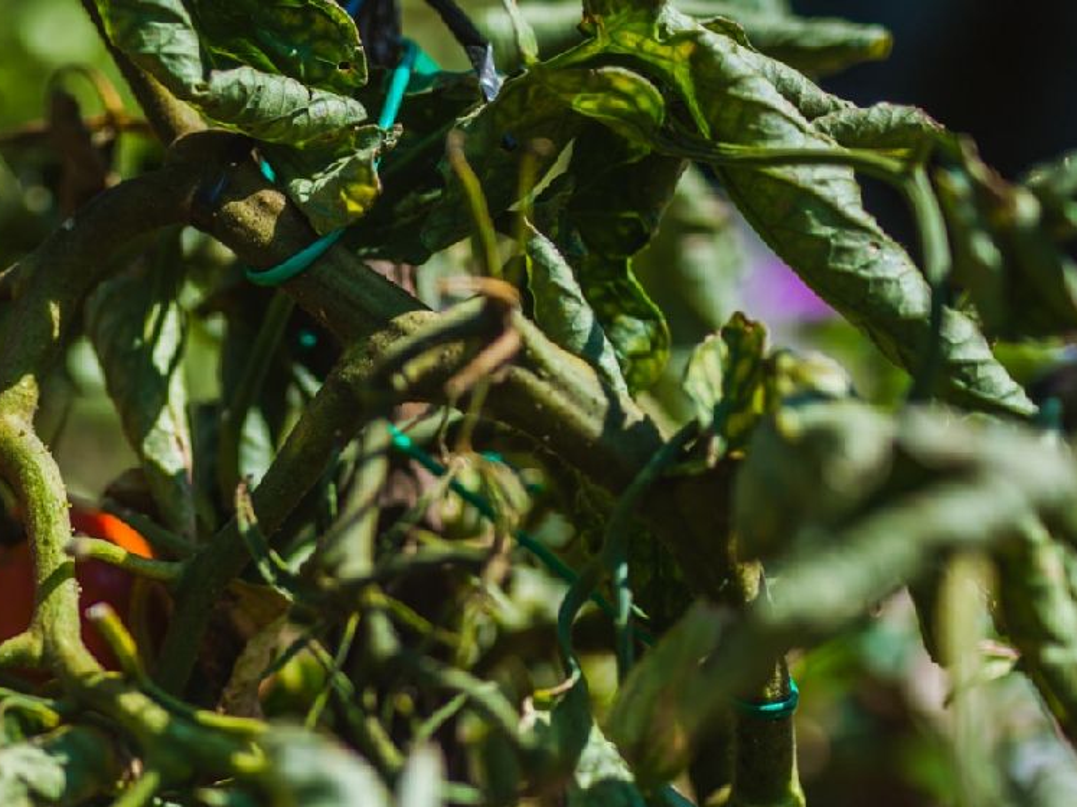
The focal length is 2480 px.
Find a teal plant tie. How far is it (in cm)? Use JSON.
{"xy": [385, 123], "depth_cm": 46.5}
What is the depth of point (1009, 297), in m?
0.39
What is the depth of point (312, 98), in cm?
44.4
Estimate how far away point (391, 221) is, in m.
0.47
